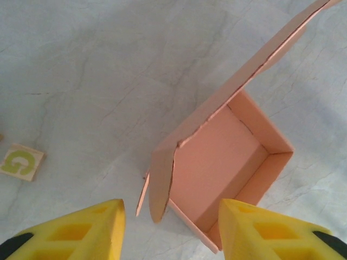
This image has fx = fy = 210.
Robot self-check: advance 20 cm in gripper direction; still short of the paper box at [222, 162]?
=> no
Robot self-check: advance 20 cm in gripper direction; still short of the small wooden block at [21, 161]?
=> no
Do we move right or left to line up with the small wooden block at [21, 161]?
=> Left, no doubt.
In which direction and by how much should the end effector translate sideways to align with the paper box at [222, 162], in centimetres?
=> My estimate is 6.5 cm to the right.
